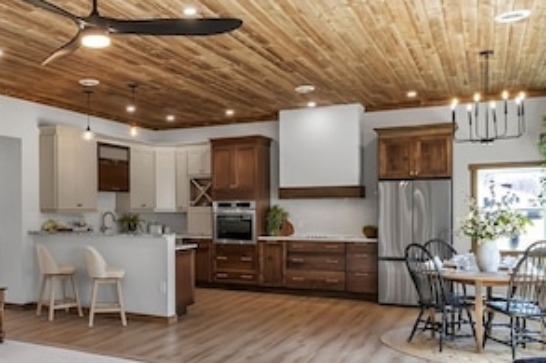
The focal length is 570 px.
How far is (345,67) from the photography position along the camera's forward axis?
22.0 ft

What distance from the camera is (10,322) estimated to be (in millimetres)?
6185

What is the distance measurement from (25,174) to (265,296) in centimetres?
410

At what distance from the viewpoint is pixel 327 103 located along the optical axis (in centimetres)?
890

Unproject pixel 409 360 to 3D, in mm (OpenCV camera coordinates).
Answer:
(1180, 1617, 5376)

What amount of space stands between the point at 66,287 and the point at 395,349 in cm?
418

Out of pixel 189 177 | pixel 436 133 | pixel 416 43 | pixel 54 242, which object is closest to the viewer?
pixel 416 43

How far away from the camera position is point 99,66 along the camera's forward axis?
5.90m

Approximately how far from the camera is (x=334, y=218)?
9.65 m

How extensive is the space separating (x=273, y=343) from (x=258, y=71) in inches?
117

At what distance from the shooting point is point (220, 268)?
9614 millimetres

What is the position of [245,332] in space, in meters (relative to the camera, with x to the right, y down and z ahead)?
(-0.32, 1.66, 6.25)

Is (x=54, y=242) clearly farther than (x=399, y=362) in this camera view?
Yes

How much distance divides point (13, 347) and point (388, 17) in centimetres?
447

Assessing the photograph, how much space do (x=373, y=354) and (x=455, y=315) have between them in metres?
1.84

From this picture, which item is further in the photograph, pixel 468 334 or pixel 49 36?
pixel 468 334

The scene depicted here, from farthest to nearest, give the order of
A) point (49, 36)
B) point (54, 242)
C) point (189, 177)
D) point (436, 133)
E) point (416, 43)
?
point (189, 177)
point (436, 133)
point (54, 242)
point (416, 43)
point (49, 36)

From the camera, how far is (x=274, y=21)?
192 inches

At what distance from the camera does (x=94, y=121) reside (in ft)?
28.9

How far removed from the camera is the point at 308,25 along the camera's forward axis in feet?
16.6

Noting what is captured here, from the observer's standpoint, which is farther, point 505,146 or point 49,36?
point 505,146

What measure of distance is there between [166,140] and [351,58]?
511cm

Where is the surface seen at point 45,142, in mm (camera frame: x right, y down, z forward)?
(-3149, -554, 7552)
